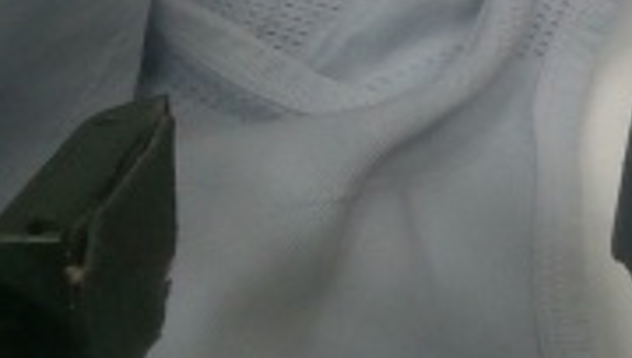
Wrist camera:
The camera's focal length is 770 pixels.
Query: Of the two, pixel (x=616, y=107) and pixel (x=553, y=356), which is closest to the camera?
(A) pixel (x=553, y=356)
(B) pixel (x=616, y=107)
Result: A
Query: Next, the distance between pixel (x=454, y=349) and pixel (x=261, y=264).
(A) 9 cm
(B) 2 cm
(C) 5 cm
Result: C
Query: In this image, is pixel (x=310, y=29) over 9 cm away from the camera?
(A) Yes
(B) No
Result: A
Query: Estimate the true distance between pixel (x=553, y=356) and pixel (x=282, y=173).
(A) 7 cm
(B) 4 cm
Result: A
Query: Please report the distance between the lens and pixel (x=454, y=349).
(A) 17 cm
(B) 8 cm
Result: A
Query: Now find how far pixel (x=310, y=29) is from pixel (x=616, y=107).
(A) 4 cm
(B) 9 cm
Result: B
